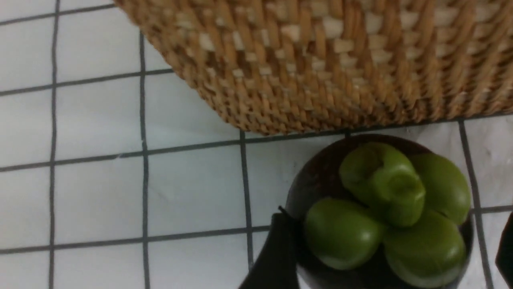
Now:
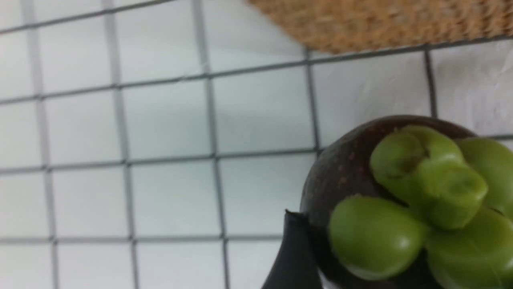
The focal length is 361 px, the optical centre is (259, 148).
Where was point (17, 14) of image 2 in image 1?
out of view
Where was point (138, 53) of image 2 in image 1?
[77, 130]
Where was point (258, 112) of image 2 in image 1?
[193, 189]
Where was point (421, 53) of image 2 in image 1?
[343, 135]
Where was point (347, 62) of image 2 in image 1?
[278, 142]
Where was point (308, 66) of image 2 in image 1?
[242, 145]
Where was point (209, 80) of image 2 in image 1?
[146, 157]
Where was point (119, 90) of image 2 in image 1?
[55, 166]
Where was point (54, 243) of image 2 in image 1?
out of view
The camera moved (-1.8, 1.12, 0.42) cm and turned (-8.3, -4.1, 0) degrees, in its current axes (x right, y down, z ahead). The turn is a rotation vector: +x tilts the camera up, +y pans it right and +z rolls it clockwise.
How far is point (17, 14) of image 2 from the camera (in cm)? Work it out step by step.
Same point in image 1: out of view, so can't triangulate
Depth by eye ≈ 19.9 cm
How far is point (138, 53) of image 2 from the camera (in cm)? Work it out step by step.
Same point in image 1: (77, 130)
Lens distortion: small
Corrected for the turn = (77, 130) rotated by (8.3, 4.1, 0) degrees = (106, 78)
Shift in x = 106 − 138 = -32 px
Pixels from centre = 106 − 259 = -153 px
Depth = (focal length × move right − pixels from centre × move ahead) ÷ shift = (361 × (-1.8) − (-153) × 0.42) ÷ (-32) = (-649.8 − (-64.26)) ÷ (-32) = -585.54 ÷ (-32) = 18.3 cm
